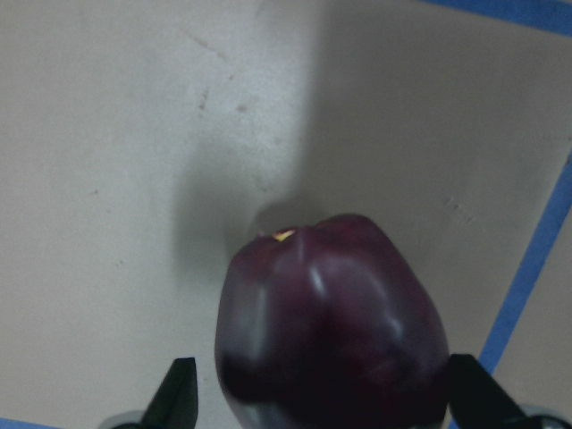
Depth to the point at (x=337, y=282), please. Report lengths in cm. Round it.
Relative to the camera, the point at (x=337, y=282) sits at a depth of 14 cm.
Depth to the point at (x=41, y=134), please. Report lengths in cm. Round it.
Relative to the camera, the point at (x=41, y=134) sits at a depth of 16 cm.
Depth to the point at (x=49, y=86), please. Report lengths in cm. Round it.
Relative to the camera, the point at (x=49, y=86) sits at a depth of 15 cm.
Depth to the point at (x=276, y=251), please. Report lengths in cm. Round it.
Relative to the camera, the point at (x=276, y=251) sits at a depth of 15 cm.
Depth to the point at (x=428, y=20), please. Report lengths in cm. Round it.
Relative to the camera, the point at (x=428, y=20) sits at a depth of 14 cm.
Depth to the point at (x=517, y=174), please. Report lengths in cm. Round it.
Relative to the camera, the point at (x=517, y=174) sits at a depth of 16 cm.
